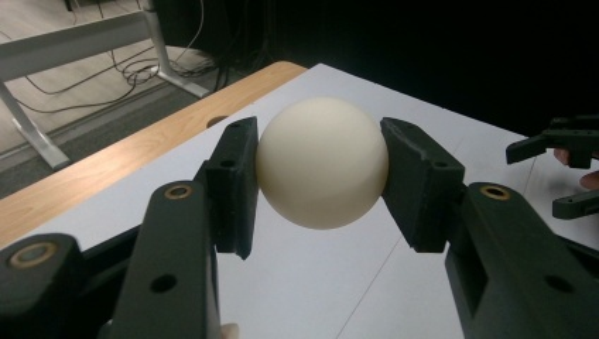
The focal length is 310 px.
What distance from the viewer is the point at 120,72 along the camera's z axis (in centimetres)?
201.5

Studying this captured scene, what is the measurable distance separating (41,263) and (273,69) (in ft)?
2.074

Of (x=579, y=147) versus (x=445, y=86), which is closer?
(x=579, y=147)

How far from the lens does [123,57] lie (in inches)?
85.66

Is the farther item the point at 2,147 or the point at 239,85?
the point at 2,147

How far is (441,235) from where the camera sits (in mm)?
86

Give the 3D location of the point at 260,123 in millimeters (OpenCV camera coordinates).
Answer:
(-58, -69, 458)

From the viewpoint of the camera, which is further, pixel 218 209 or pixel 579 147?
pixel 579 147

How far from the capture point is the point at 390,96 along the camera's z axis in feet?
1.764

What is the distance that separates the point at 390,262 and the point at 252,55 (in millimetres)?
1725

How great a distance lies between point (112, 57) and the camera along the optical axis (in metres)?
2.172

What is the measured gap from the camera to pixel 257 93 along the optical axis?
569 mm

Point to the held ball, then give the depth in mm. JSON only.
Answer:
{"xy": [322, 171], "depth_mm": 95}

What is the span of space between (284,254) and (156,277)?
0.256m

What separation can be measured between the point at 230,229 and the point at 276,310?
8.02 inches

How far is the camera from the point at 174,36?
1878 millimetres

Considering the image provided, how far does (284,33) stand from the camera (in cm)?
155.2

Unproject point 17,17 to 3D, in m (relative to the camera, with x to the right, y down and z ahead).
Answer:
(-2.420, -1.308, 2.626)
